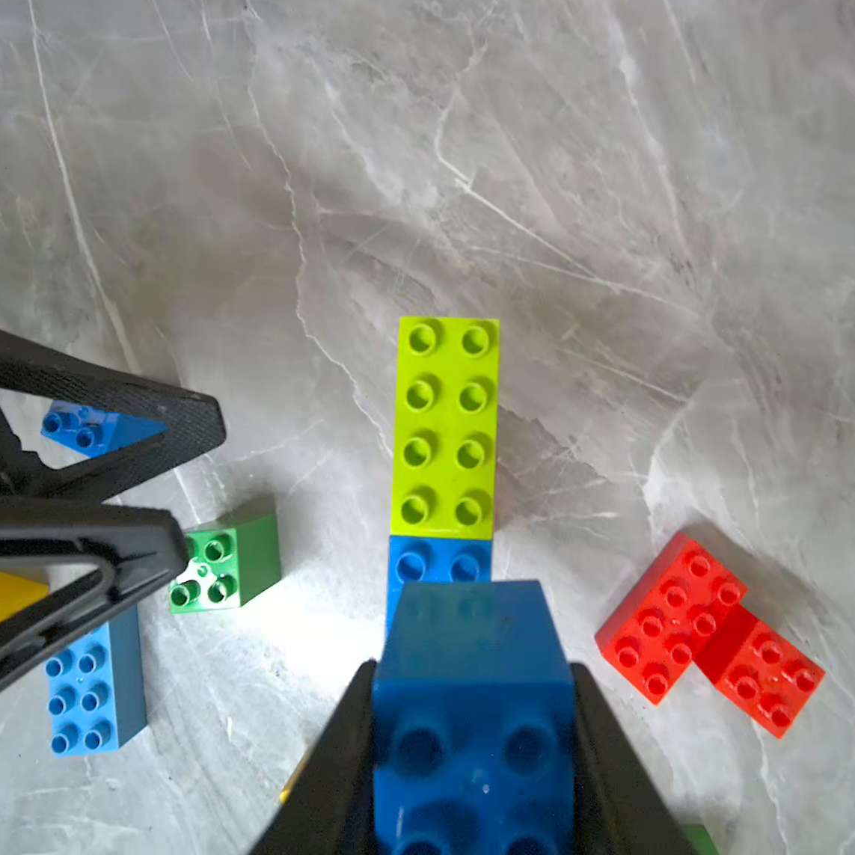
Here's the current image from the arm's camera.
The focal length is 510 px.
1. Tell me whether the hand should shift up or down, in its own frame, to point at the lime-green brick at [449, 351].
up
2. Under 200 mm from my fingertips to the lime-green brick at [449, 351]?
yes
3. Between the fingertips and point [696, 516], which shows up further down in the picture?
the fingertips
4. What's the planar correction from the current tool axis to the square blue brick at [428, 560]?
left 1.5 cm, down 2.0 cm
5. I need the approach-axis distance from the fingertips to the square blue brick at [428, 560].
5.5 cm
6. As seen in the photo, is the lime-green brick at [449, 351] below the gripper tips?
no
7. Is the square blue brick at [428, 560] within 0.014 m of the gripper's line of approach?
no
